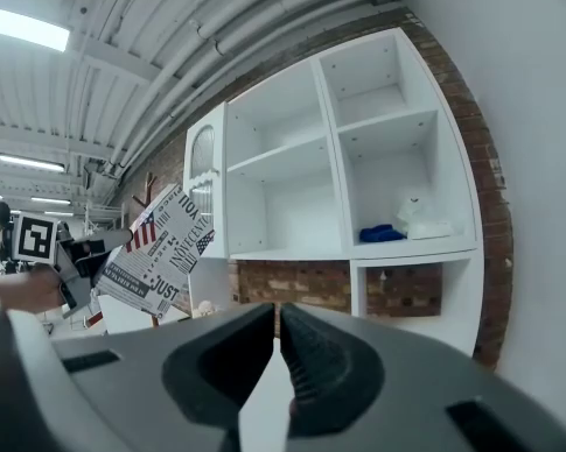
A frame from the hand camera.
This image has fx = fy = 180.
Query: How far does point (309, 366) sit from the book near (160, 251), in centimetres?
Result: I'd say 34.3 centimetres.
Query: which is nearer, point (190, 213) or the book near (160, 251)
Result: The book near (160, 251), by the look of it.
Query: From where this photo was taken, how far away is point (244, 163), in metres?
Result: 0.572 metres, roughly.
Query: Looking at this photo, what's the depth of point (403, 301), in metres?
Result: 0.573 metres, roughly.
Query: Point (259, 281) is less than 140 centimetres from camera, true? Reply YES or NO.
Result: YES
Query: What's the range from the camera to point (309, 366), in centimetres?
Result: About 7.6 centimetres.
